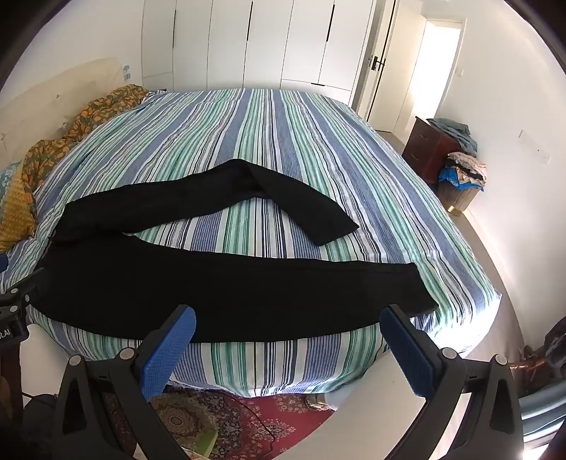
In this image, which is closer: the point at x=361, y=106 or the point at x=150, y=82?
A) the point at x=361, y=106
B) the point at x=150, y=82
B
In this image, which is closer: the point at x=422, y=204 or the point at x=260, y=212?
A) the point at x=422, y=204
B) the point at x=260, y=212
B
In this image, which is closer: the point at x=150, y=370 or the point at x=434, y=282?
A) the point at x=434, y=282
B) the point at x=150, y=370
B
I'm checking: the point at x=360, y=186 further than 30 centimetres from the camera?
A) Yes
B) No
A
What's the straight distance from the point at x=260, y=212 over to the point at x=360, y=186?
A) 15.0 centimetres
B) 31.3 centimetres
B
